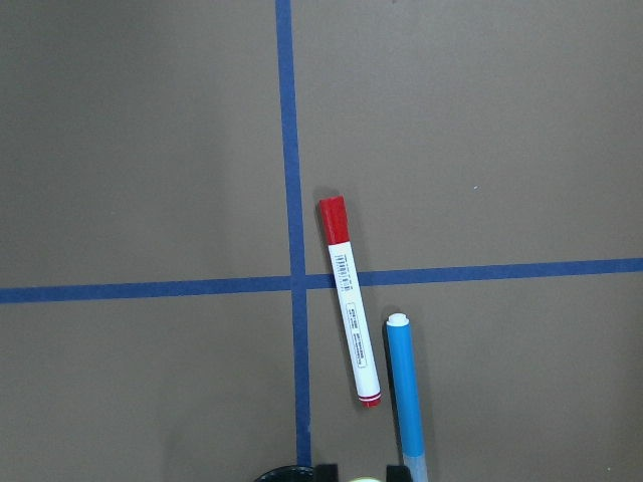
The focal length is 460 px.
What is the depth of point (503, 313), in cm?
32.8
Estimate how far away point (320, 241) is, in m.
0.314
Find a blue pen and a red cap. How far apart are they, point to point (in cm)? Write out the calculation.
Blue pen: pixel (406, 387), depth ≈ 31.3 cm
Red cap: pixel (335, 221), depth ≈ 30.2 cm
Gap in the image plane ≈ 12.2 cm
Depth gap = 31.3 − 30.2 = 1.1 cm
Straight-line distance = √(gap in the image plane² + depth gap²) = √(12.2² + 1.1²) = 12.2 cm
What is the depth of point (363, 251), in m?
0.317
